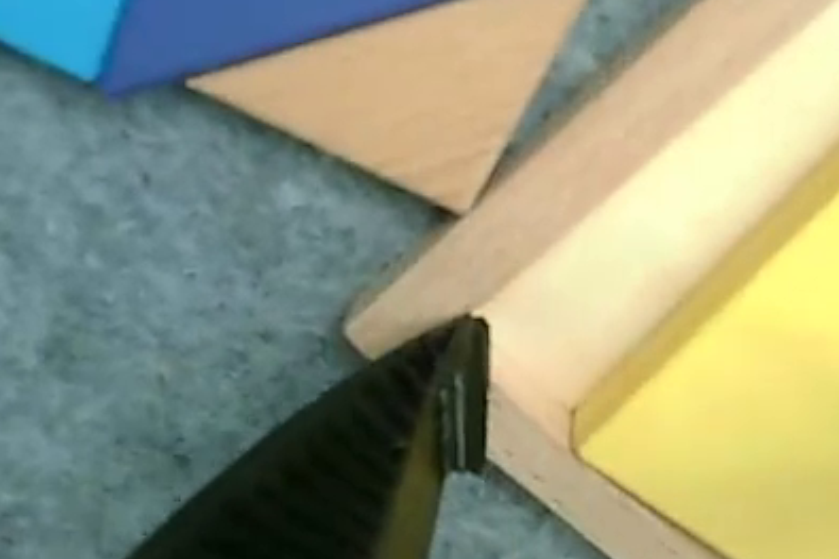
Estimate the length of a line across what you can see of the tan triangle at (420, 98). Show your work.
Actual size ≈ 2.3 cm
Edge pixels: (397, 18), (454, 212)
Size in the image = √((454 - 397)² + (212 - 18)²) = 202 px
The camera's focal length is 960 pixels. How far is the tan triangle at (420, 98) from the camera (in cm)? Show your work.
Depth = focal length × actual size / size in the image = 960 × 2.3 / 202 = 10.9 cm
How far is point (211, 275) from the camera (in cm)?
12.4
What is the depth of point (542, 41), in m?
0.103
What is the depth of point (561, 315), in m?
0.124
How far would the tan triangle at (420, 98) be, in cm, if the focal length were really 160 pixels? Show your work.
Depth = focal length × actual size / size in the image = 160 × 2.3 / 202 = 1.8 cm
